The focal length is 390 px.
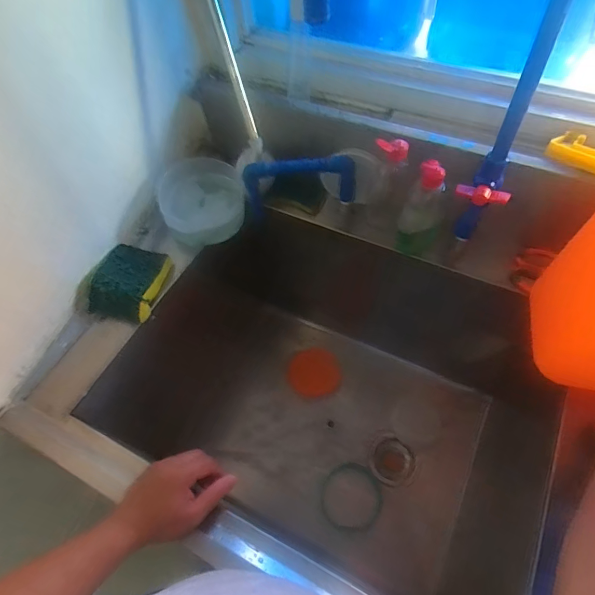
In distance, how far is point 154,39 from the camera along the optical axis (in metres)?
0.613

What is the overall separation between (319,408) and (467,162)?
0.607 m

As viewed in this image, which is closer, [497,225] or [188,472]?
[188,472]

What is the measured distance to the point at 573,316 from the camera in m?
0.479

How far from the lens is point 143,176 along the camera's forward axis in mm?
680

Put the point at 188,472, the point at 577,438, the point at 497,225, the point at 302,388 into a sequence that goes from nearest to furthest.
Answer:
1. the point at 188,472
2. the point at 577,438
3. the point at 497,225
4. the point at 302,388

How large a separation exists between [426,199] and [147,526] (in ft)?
1.781

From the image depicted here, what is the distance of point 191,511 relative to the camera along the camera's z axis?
0.439m

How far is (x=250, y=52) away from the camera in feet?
2.407

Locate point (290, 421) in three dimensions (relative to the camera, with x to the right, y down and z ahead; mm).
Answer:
(-16, 293, 914)

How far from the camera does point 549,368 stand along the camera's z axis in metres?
0.503

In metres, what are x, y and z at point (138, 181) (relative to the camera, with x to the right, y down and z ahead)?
(-0.267, -0.194, 0.674)

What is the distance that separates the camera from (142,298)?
600mm

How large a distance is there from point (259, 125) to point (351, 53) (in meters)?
0.194

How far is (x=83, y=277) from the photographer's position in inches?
24.13

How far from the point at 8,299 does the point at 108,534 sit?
0.313 metres

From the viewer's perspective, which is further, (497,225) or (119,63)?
(497,225)

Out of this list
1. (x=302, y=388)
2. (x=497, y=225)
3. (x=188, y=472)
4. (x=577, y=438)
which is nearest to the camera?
(x=188, y=472)

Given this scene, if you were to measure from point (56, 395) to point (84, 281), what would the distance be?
173mm

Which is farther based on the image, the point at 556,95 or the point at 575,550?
the point at 556,95

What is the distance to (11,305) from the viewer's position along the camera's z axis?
0.509m

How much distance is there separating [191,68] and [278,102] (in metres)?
0.201

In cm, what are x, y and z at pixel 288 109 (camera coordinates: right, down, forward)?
(-1.5, -29.8, 63.7)
